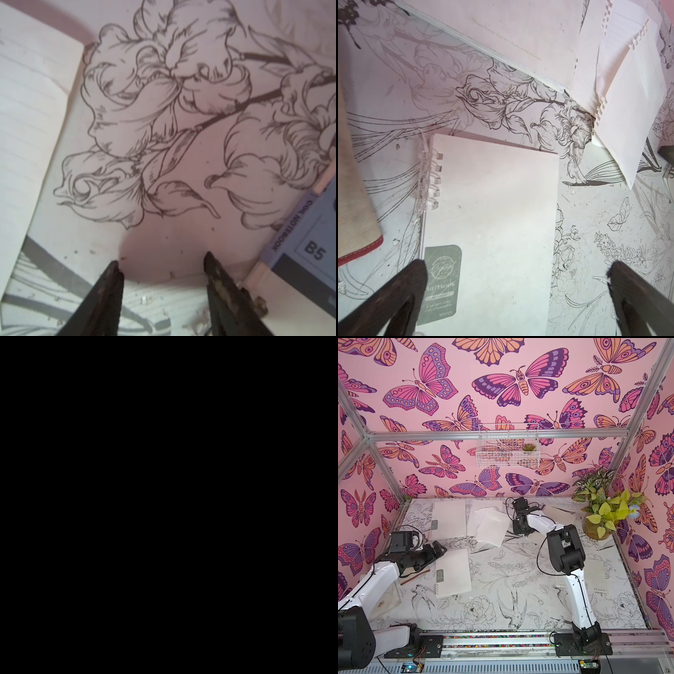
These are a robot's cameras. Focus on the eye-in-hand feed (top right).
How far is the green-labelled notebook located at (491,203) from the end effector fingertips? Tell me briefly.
9.9cm in a straight line.
